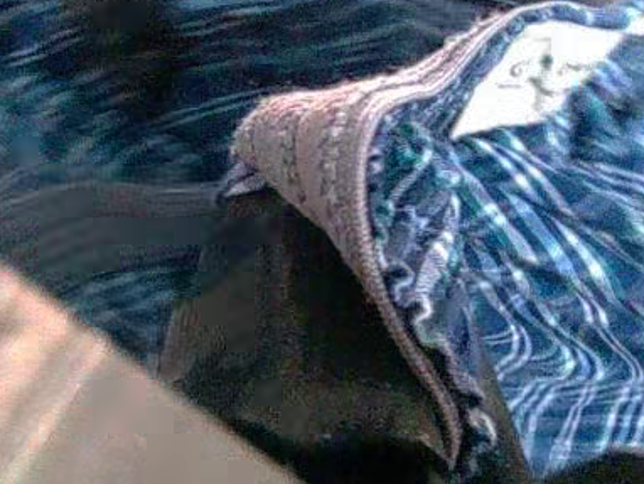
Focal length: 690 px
The surface at (253, 268) is at a depth of sixty-four millimetres.
The distance from the camera to the surface at (636, 451) is one hundred seventy-six millimetres.
The depth at the surface at (634, 476) is forty-eight millimetres.
The surface at (107, 115) is at a depth of one hundred ninety-six millimetres.
From the lens, the surface at (599, 461) is about fifty-one millimetres away.
The estimated distance from the surface at (107, 115) to the surface at (241, 194) is one hundred thirty-eight millimetres.
